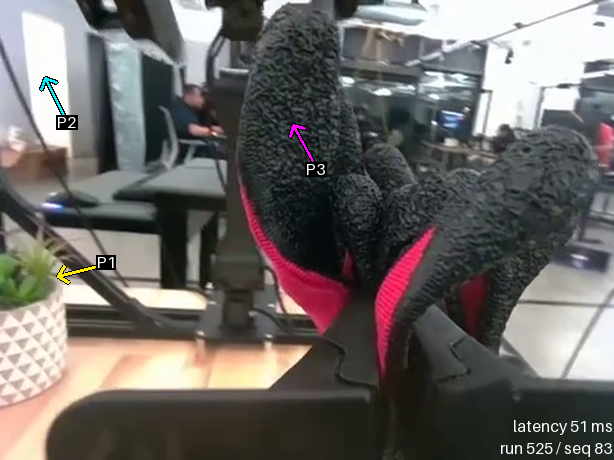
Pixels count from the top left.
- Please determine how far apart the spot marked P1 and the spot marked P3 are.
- 0.67 metres
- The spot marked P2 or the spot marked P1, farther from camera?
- The spot marked P2
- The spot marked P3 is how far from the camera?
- 0.09 metres
